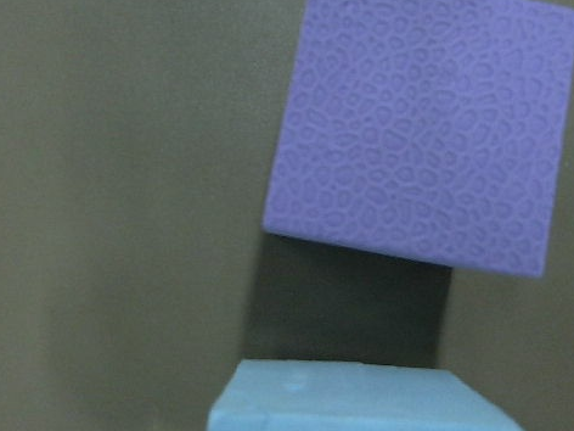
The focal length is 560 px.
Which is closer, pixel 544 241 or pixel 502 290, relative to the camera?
pixel 544 241

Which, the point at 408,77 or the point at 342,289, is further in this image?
the point at 342,289

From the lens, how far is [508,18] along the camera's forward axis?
4.72 inches

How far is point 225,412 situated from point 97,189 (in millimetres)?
97

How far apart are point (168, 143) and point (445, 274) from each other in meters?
0.097

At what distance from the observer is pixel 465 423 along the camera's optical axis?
0.340ft

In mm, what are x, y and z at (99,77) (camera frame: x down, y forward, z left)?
(-44, 177, 59)

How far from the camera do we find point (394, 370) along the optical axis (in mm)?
149

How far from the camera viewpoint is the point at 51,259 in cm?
17.5

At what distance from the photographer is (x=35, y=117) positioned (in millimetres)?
176

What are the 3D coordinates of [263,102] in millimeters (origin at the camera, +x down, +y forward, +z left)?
(-36, 178, 8)

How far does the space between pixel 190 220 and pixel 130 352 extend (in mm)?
44

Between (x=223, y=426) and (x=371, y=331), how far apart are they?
3.31 inches

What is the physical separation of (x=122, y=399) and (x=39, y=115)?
0.091m

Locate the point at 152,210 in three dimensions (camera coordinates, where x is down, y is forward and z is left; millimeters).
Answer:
(-2, 176, 42)

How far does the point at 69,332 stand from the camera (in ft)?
0.572

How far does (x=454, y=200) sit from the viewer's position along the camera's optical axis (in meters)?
0.118

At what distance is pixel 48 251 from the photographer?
17.5 cm

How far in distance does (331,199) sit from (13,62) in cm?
12.0

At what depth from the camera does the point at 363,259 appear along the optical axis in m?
0.178
